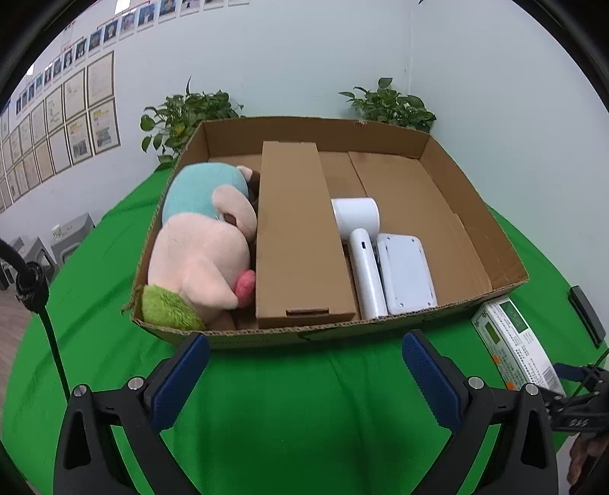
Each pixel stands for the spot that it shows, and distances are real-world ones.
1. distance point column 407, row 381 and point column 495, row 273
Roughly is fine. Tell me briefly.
0.23 m or so.
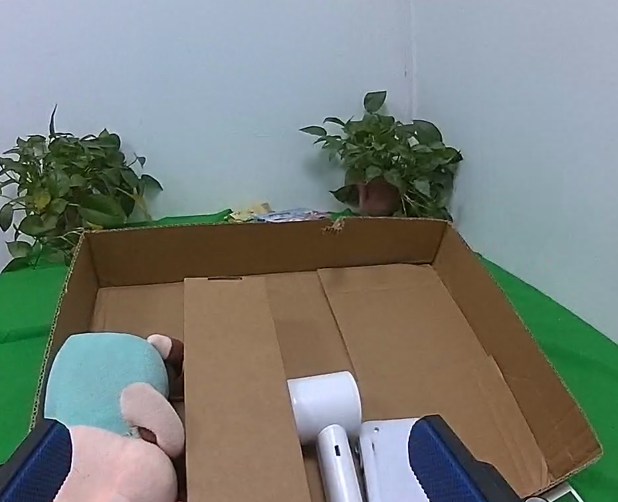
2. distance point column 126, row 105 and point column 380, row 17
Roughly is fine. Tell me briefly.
0.85 m or so.
